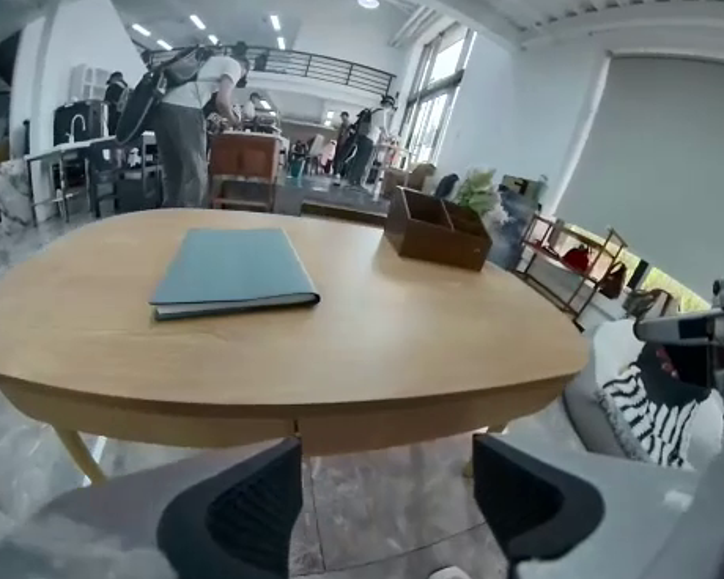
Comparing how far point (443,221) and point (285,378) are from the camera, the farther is point (443,221).
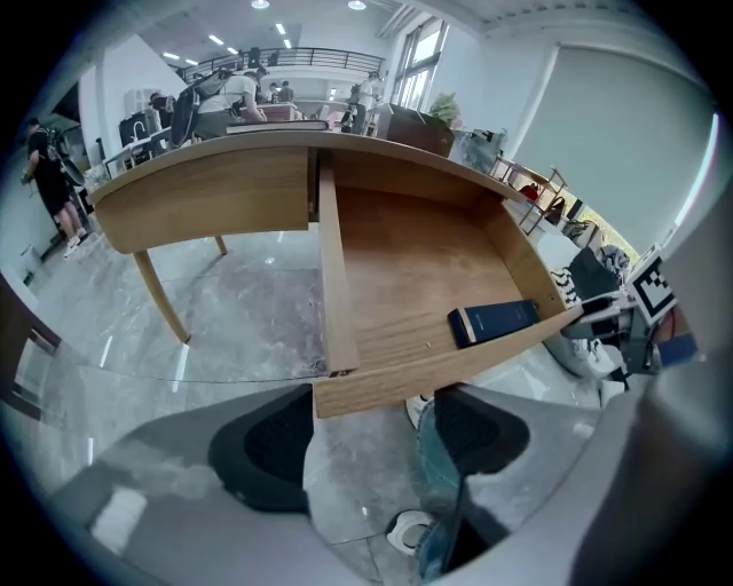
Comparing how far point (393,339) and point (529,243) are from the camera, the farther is point (529,243).
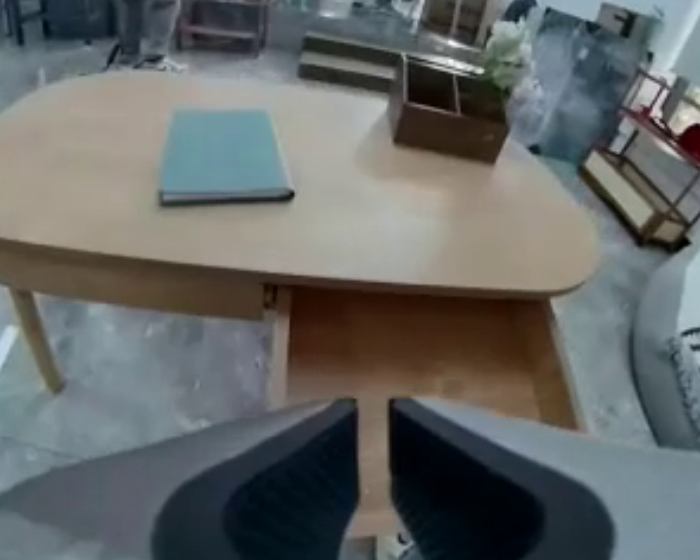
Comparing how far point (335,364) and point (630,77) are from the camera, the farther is point (630,77).
